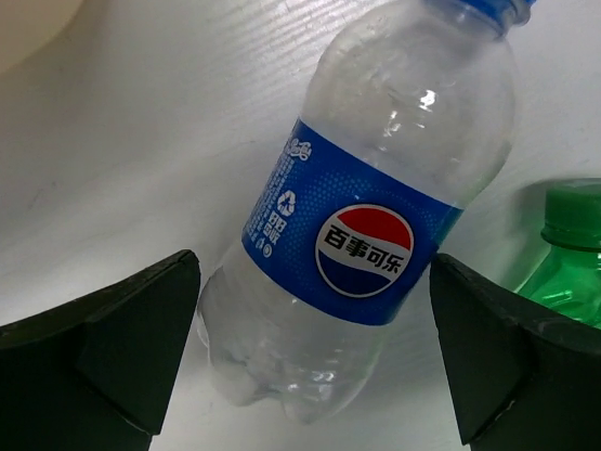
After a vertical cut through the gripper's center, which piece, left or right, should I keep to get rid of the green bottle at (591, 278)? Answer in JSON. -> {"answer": "left"}
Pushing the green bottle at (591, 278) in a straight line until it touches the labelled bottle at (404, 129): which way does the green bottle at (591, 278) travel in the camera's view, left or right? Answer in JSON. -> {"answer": "left"}
